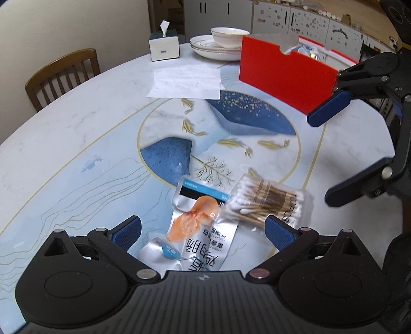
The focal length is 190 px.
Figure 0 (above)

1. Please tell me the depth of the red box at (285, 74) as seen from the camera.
Approximately 0.30 m.
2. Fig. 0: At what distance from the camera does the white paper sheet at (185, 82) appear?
Approximately 0.38 m.
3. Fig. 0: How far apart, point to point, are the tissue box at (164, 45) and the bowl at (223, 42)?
Approximately 0.17 m.
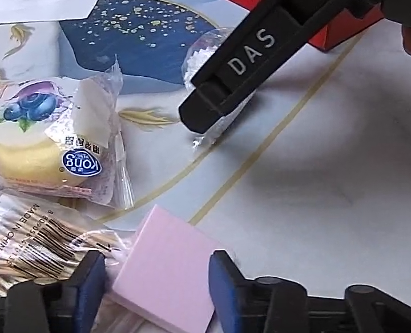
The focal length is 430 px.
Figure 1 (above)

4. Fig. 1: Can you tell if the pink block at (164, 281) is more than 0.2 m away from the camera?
No.
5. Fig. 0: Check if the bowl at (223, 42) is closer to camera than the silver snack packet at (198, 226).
No.
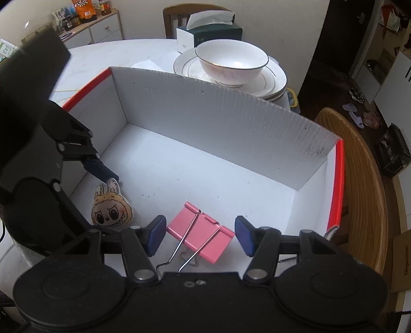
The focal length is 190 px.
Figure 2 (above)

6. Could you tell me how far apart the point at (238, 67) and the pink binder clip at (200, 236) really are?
Approximately 0.28 m.
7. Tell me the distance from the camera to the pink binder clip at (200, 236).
Approximately 0.14 m.
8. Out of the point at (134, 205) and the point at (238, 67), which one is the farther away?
The point at (238, 67).
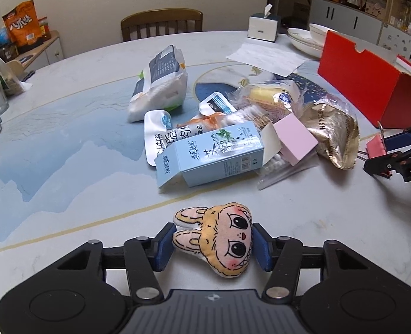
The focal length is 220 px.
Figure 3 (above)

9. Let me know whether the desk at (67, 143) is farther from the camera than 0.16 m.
Yes.
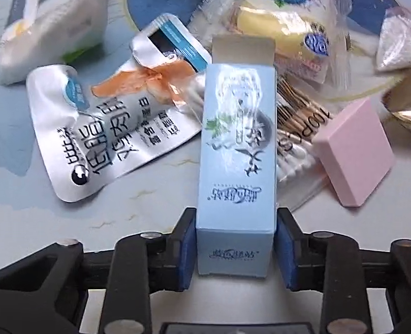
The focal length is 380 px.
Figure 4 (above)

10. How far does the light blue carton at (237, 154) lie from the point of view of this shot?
Approximately 0.14 m.
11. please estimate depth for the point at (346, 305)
Approximately 0.07 m.
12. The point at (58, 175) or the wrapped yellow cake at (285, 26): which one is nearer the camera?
The point at (58, 175).
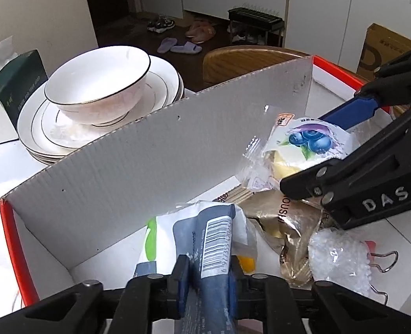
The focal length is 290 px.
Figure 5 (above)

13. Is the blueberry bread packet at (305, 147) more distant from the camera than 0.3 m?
No.
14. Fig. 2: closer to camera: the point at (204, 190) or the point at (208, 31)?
The point at (204, 190).
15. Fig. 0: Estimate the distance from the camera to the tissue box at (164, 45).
Approximately 0.46 m.
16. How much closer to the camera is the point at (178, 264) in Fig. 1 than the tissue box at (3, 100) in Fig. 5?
0.15 m.
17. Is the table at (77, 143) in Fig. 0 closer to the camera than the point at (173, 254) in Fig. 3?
No.
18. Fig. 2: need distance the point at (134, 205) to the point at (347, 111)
Approximately 2.17 m.
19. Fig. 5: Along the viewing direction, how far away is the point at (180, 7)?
Approximately 2.34 m.
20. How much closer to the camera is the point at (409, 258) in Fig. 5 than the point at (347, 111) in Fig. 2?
1.27 m.
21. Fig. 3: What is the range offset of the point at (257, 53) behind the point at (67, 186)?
Approximately 0.27 m.
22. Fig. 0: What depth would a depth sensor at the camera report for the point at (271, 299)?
Approximately 0.04 m.
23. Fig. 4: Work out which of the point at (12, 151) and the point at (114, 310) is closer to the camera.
The point at (114, 310).
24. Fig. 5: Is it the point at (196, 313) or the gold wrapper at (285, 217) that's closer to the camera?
The point at (196, 313).
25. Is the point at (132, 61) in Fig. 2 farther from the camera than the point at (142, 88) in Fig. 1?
Yes.
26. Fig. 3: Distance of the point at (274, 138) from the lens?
Approximately 0.19 m.
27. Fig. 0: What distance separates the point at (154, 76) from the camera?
Approximately 0.41 m.
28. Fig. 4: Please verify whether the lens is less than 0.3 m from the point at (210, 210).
Yes.
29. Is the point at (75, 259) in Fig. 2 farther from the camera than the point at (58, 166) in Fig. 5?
No.
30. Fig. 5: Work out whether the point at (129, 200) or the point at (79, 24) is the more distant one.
The point at (79, 24).
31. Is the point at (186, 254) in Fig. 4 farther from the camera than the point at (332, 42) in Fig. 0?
No.
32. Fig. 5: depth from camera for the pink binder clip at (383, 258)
Approximately 0.22 m.
